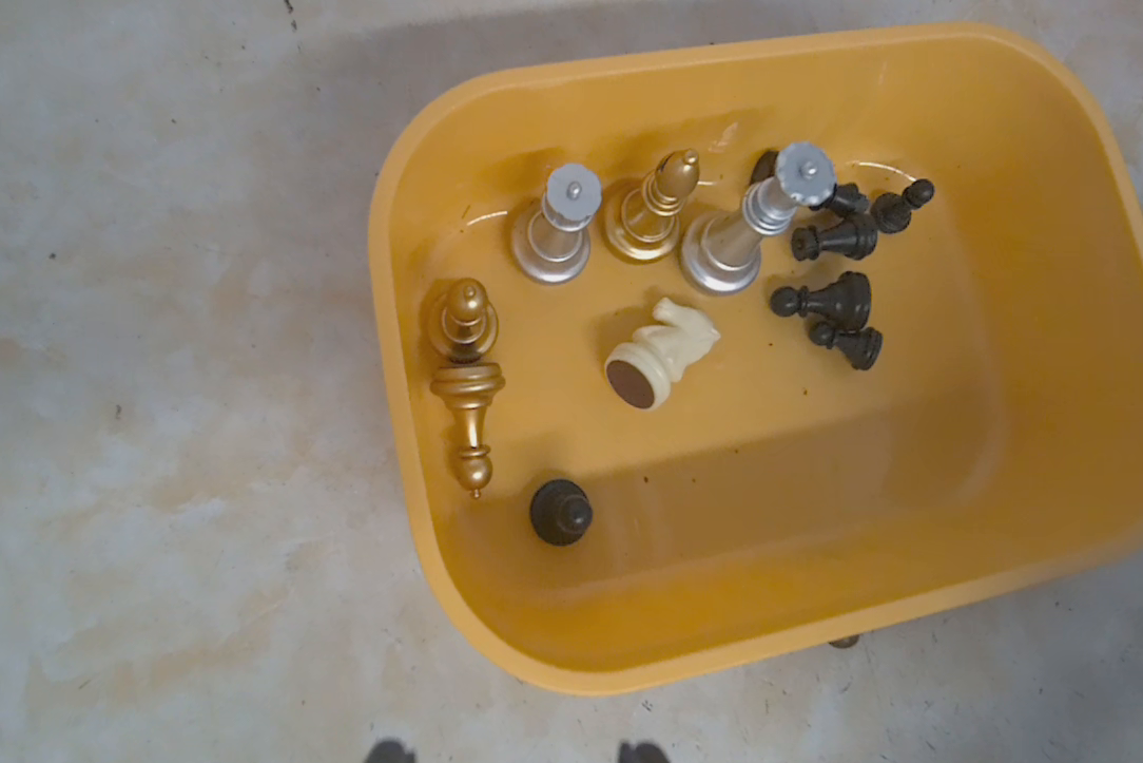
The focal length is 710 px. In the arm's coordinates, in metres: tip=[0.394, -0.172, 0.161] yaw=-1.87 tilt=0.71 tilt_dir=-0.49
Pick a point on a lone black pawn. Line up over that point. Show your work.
Lone black pawn: pixel (560, 512)
Spot straight below the gripper: (423, 621)
Offset right in the image ≈ 0.043 m
Offset up in the image ≈ 0.032 m
Image right, in the arm's axes = (cos(yaw), sin(yaw)) = (cos(-1.87), sin(-1.87)) = (-0.295, -0.956)
Image up, in the arm's axes = (-sin(yaw), cos(yaw)) = (0.956, -0.295)
Move = offset right · image right + offset up · image up = 0.043 · (-0.295, -0.956) + 0.032 · (0.956, -0.295) = (0.018, -0.051) m
Target = tip + move = (0.394, -0.172) + (0.018, -0.051) = (0.412, -0.223) m
Distance to move = √(0.018² + (-0.051)²) = 0.054 m
Lined up before the move (within 0.02 m)? 0.054 ≥ 0.02, so no
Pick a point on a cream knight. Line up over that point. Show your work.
Cream knight: pixel (658, 349)
Spot straight below the gripper: (423, 621)
Offset right in the image ≈ 0.078 m
Offset up in the image ≈ 0.084 m
Image right, in the arm's axes = (cos(yaw), sin(yaw)) = (cos(-1.87), sin(-1.87)) = (-0.295, -0.956)
Image up, in the arm's axes = (-sin(yaw), cos(yaw)) = (0.956, -0.295)
Move = offset right · image right + offset up · image up = 0.078 · (-0.295, -0.956) + 0.084 · (0.956, -0.295) = (0.057, -0.099) m
Target = tip + move = (0.394, -0.172) + (0.057, -0.099) = (0.451, -0.271) m
Distance to move = √(0.057² + (-0.099)²) = 0.114 m
Lined up before the move (within 0.02 m)? 0.114 ≥ 0.02, so no
